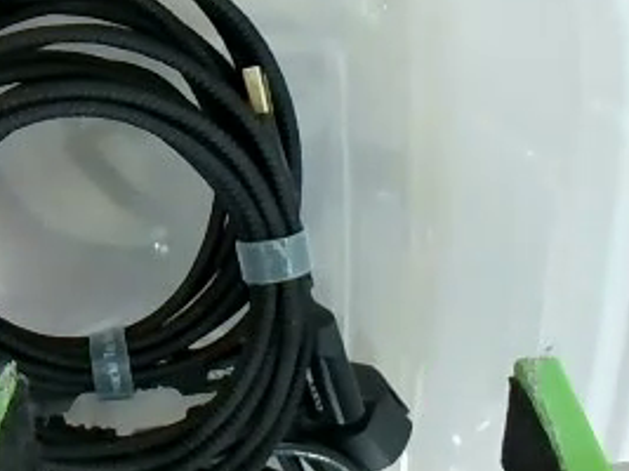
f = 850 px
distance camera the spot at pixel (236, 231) Approximately 22.2cm
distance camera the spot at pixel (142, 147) Approximately 25.1cm
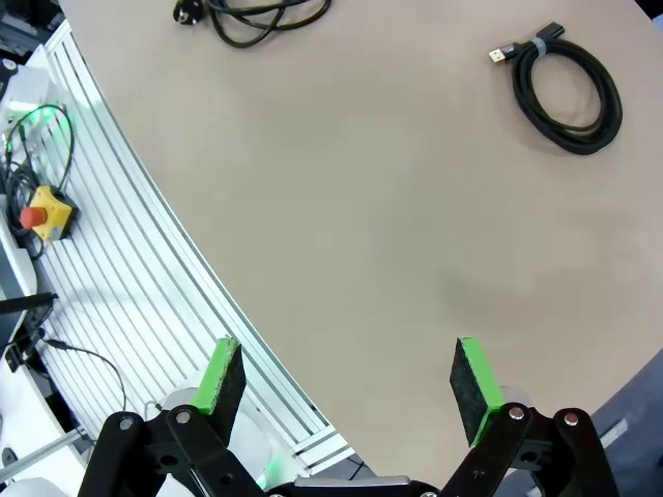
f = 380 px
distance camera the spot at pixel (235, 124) Approximately 36.0cm
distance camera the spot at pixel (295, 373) Approximately 36.3cm
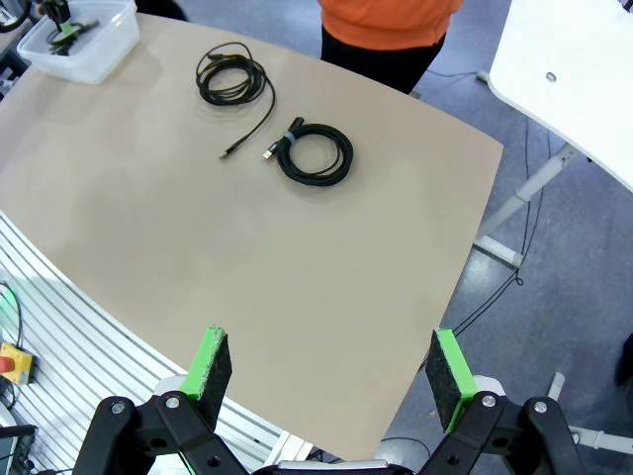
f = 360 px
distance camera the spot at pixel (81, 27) Approximately 67.5cm
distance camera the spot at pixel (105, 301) Approximately 50.9cm
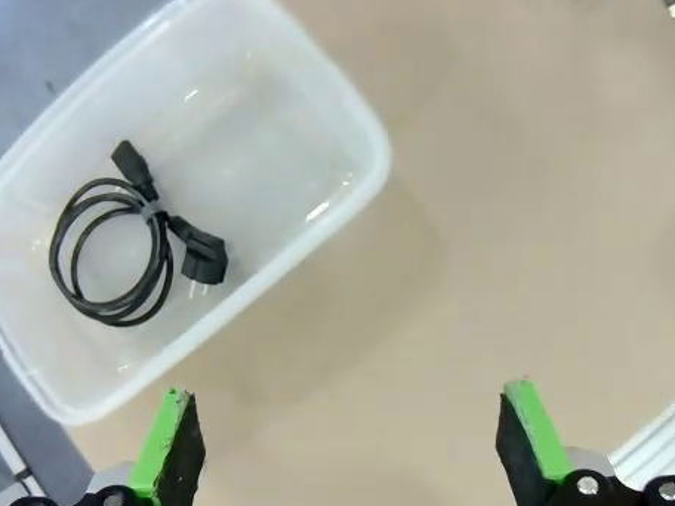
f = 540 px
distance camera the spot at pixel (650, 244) Approximately 45.4cm
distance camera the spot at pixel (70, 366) Approximately 41.7cm
